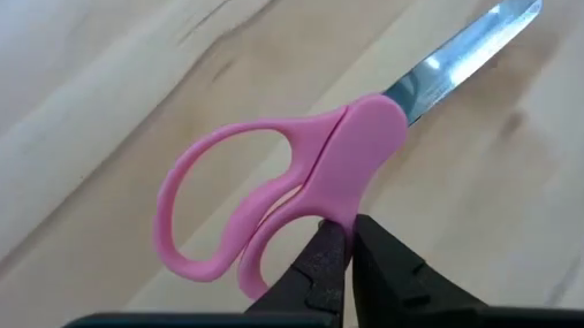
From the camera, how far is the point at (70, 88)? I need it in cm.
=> 17.1
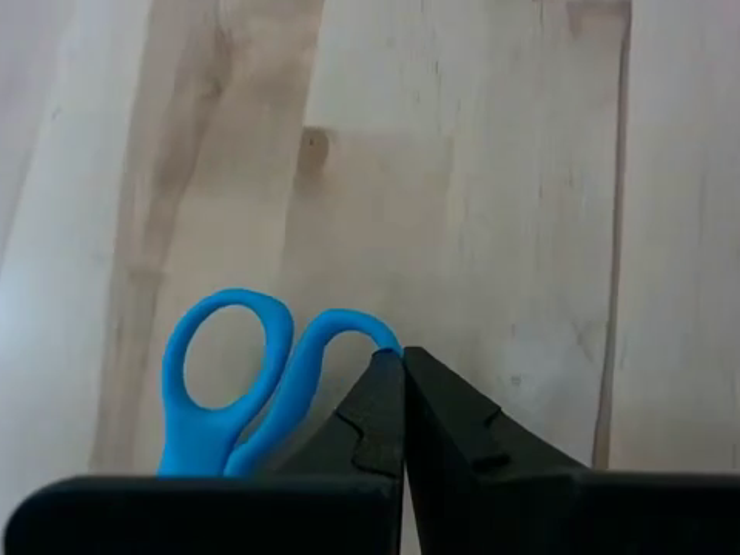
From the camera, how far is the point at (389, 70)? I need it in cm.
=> 14.7
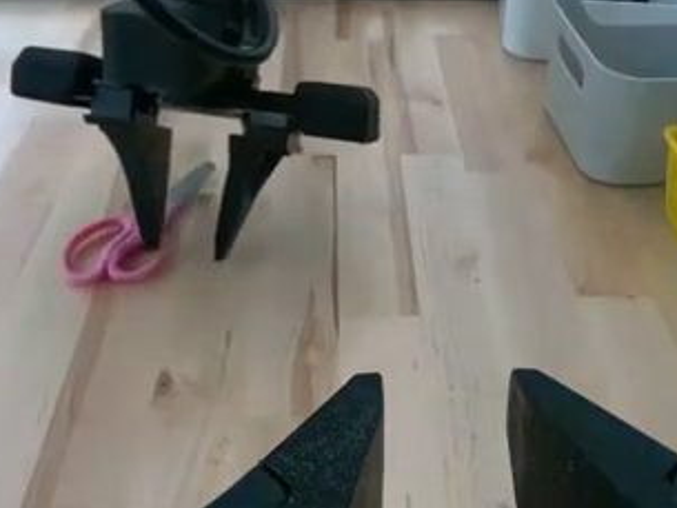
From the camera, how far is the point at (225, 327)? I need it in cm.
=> 38.0
